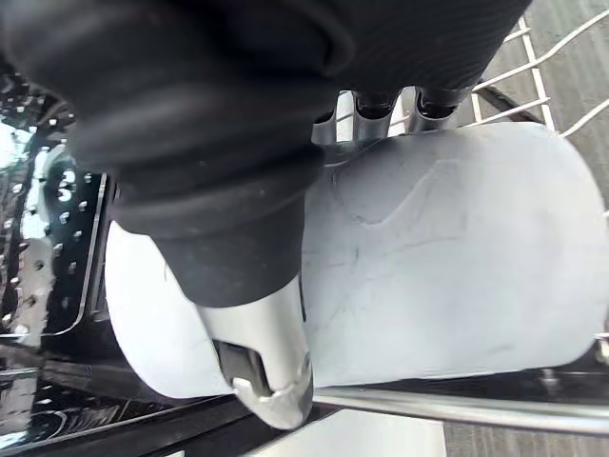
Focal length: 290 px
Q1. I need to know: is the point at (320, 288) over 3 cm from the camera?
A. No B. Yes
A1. B

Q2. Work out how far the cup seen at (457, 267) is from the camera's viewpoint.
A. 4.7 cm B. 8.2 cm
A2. B

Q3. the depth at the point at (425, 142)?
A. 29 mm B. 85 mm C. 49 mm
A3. B

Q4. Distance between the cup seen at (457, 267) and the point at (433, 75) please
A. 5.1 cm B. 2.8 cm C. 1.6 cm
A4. A

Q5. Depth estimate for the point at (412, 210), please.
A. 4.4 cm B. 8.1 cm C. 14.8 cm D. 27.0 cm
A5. B

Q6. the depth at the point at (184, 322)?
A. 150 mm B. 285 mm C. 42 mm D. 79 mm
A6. D

